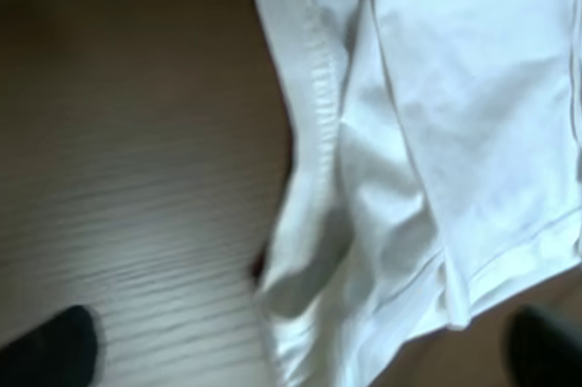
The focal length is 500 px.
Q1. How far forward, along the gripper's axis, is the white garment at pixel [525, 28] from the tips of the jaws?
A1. Approximately 15.9 cm.

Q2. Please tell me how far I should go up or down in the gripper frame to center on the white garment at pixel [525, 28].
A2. Up 2.5 cm.

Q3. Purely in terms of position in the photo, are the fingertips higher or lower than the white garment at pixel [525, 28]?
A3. Lower.

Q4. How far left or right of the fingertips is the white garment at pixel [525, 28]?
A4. Right 10.2 cm.

